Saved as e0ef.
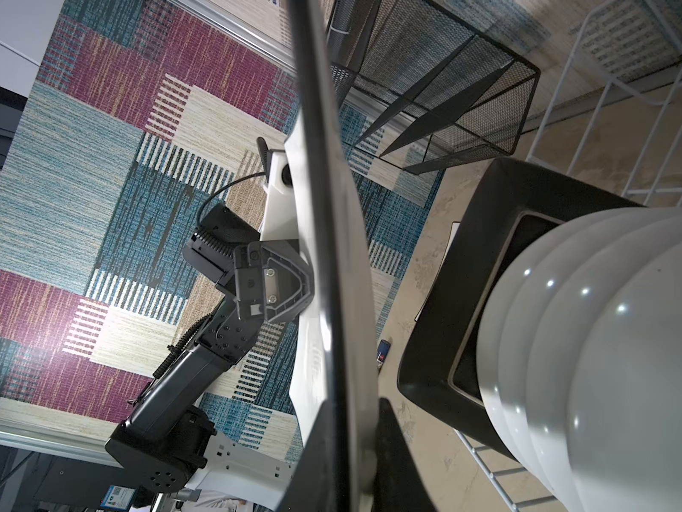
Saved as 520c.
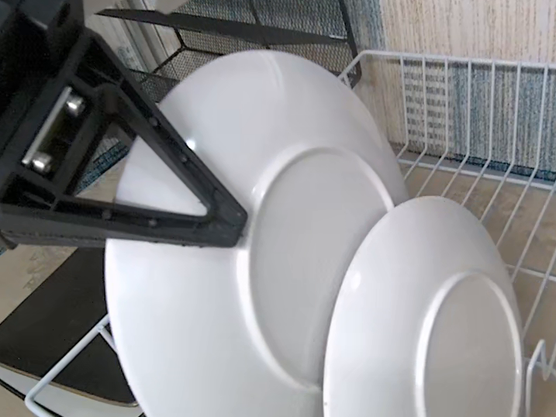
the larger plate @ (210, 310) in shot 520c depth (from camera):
0.21m
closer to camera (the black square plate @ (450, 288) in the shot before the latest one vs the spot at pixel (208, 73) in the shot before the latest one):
the black square plate @ (450, 288) in the shot before the latest one
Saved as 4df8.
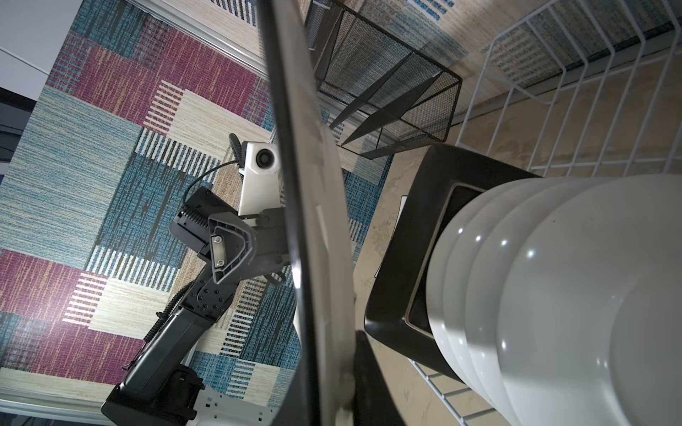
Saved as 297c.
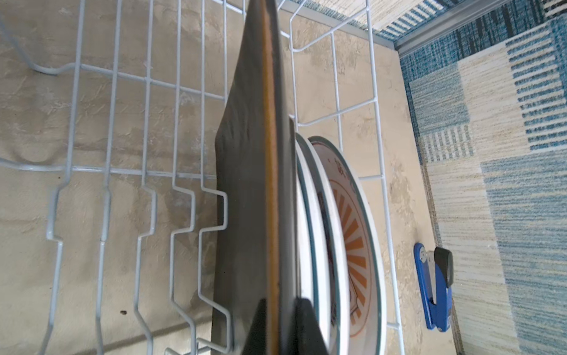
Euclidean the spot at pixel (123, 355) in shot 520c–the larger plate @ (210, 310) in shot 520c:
0.03m
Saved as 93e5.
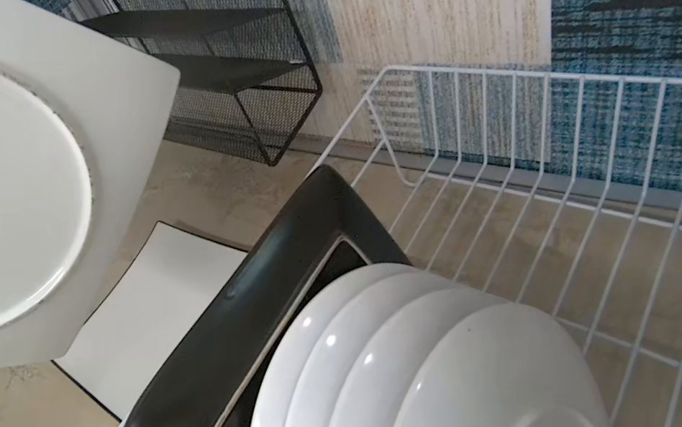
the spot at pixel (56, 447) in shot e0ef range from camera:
0.73m
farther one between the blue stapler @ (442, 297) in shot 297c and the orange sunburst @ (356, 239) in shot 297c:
the blue stapler
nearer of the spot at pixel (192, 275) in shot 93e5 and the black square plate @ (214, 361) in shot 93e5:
the black square plate @ (214, 361) in shot 93e5
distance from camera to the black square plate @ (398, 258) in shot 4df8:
0.24m
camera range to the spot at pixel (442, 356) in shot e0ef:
0.22m
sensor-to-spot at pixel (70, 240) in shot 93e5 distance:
0.24m
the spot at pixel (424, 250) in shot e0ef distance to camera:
0.72m
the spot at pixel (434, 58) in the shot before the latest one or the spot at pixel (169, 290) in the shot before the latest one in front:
the spot at pixel (169, 290) in the shot before the latest one
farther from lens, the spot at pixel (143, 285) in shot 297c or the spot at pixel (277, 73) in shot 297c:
the spot at pixel (143, 285) in shot 297c
